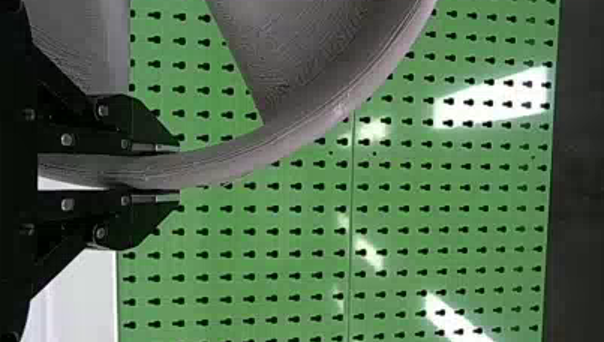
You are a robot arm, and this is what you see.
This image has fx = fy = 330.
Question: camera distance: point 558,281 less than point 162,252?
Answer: No.

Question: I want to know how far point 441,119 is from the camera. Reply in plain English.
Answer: That's 0.729 metres.

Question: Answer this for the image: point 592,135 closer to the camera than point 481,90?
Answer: No.

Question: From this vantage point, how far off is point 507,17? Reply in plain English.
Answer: About 0.736 metres.

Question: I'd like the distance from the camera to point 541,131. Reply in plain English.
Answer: The camera is 0.757 metres from point 541,131.

